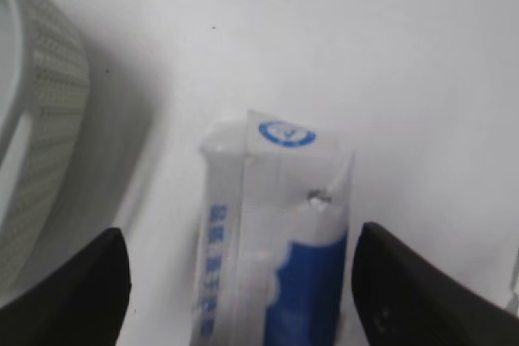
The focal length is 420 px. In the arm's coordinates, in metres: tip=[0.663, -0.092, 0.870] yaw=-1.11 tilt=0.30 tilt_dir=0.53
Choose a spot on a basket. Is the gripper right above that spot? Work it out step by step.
Basket: pixel (31, 137)
Where the gripper would land: (243, 206)
Gap right in the picture: about -0.063 m
Gap up in the picture: about 0.036 m
Picture right, in the arm's axes = (cos(yaw), sin(yaw)) = (cos(-1.11), sin(-1.11)) = (0.445, -0.896)
Picture up, in the arm's axes = (-sin(yaw), cos(yaw)) = (0.896, 0.445)
Move = gap right * picture right + gap up * picture up = -0.063 * (0.445, -0.896) + 0.036 * (0.896, 0.445) = (0.004, 0.072) m
New position = tip + move = (0.663, -0.092) + (0.004, 0.072) = (0.667, -0.020) m
Length of the move = sqrt(0.004^2 + 0.072^2) = 0.072 m
Lined up (within 0.02 m)? 0.072 >= 0.02, so no
